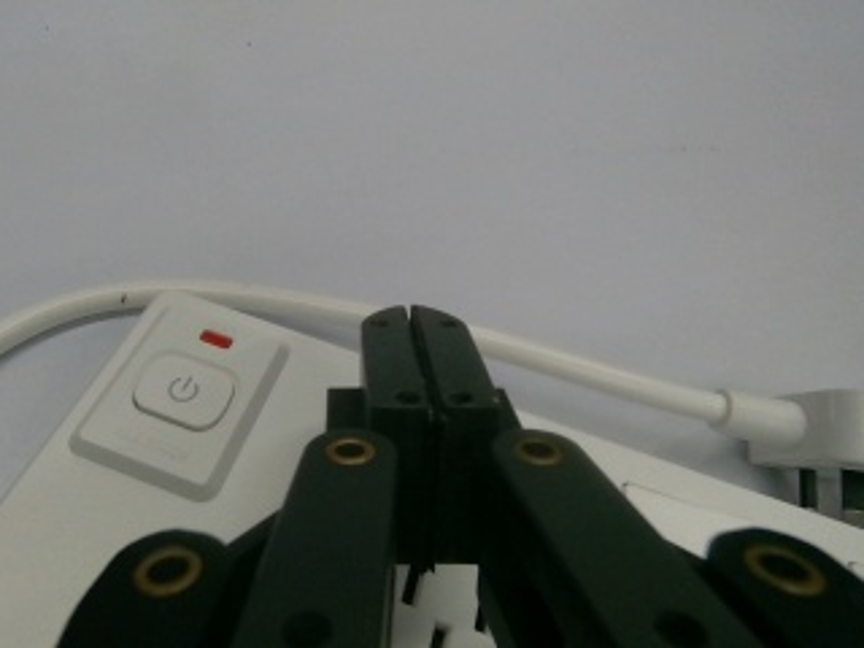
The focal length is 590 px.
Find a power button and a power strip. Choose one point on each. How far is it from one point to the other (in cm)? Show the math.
Power button: at (182, 392), depth ≈ 11.3 cm
Power strip: at (171, 452), depth ≈ 10.6 cm
Difference across the image ≈ 1.0 cm
Depth difference = 11.3 − 10.6 = 0.7 cm
Distance = √(difference across the image² + depth difference²) = √(1.0² + 0.7²) = 1.2 cm
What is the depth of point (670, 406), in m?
0.138
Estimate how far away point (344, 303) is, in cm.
15.4
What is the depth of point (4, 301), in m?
0.155
